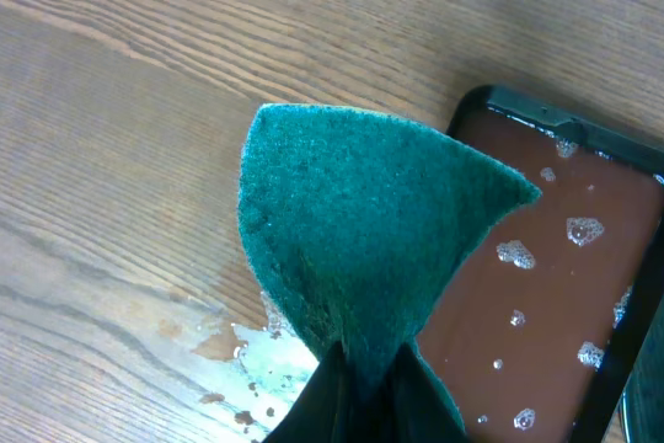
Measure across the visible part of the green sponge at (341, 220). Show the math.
Real size ≈ 5.3 cm
Edges: (274, 300), (421, 126)
Size in pixels = √((421 − 274)² + (300 − 126)²) = 228 px
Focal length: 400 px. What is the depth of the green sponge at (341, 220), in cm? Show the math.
Distance from the camera = focal length × real size / size in pixels = 400 × 5.3 / 228 = 9.3 cm
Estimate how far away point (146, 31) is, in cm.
36.1
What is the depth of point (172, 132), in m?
0.353
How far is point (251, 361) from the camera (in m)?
0.336
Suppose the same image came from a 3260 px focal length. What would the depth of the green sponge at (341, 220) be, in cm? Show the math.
Distance from the camera = focal length × real size / size in pixels = 3260 × 5.3 / 228 = 75.8 cm
